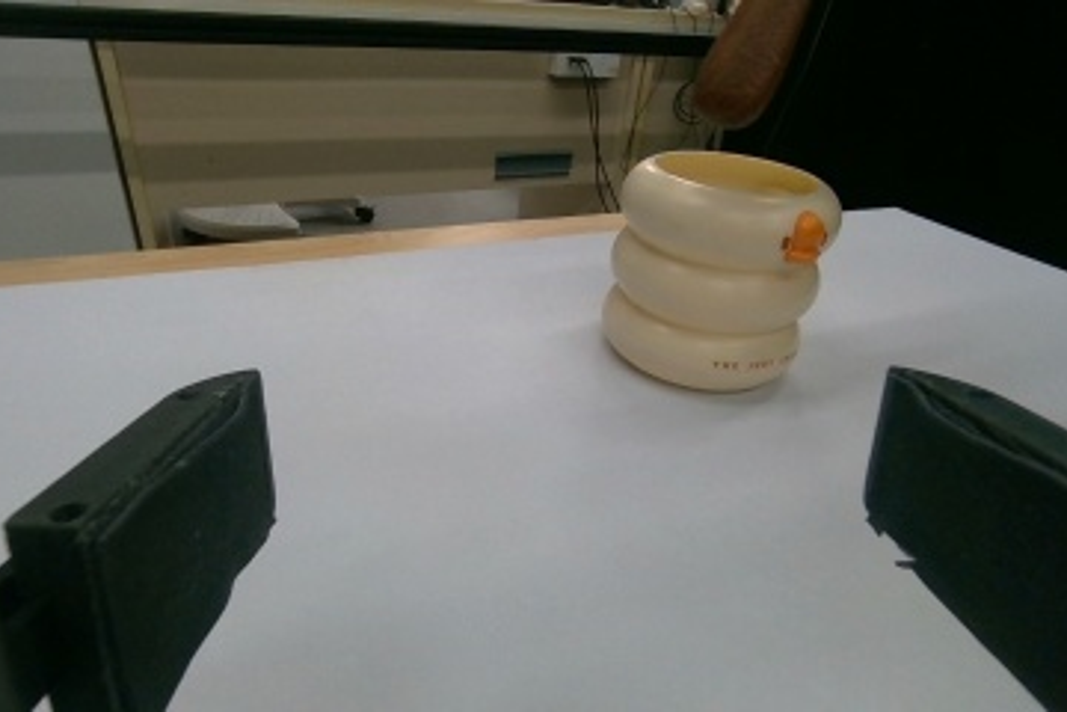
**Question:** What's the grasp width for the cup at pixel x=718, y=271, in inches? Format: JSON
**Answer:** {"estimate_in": 3.8}

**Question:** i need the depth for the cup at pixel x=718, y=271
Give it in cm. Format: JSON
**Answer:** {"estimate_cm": 29.1}

